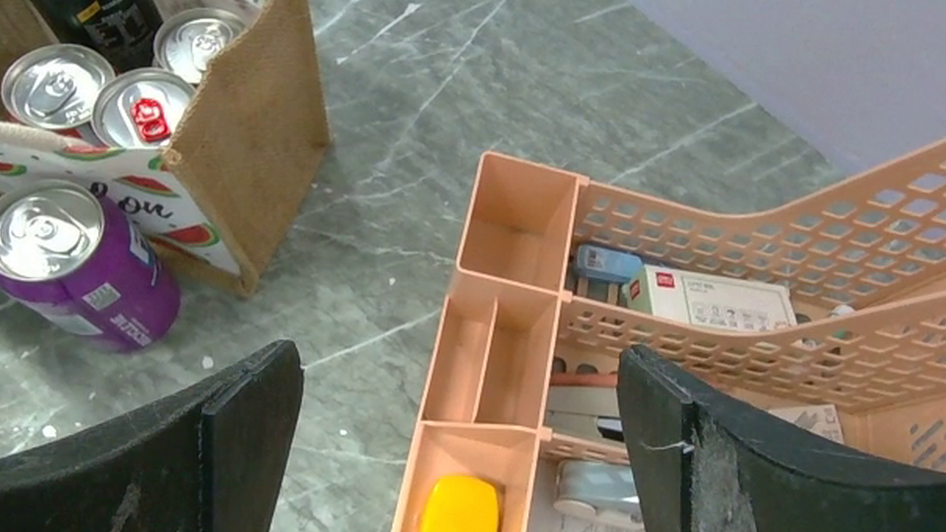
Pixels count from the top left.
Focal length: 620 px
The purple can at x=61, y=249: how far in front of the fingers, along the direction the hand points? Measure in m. 0.113m
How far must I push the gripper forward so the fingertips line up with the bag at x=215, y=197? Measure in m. 0.157m
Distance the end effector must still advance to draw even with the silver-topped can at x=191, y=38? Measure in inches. 9.5in
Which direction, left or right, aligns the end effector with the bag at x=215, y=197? Left
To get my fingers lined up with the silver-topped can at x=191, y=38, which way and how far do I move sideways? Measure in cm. 16.2cm left
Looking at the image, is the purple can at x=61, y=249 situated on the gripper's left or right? Left
